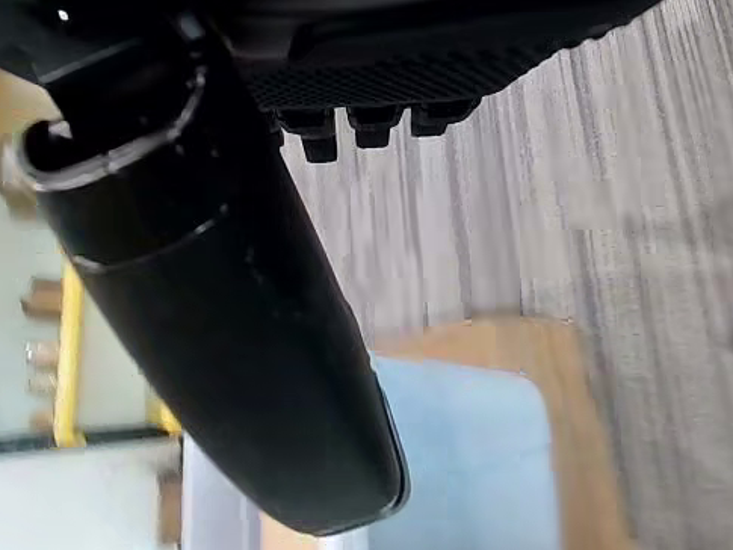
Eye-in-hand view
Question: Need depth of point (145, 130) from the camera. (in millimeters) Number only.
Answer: 49

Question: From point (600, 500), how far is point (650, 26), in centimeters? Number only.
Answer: 60

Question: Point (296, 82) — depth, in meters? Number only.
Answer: 0.07

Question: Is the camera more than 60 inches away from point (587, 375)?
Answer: no

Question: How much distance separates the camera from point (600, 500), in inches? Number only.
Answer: 23

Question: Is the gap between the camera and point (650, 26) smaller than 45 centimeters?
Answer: no

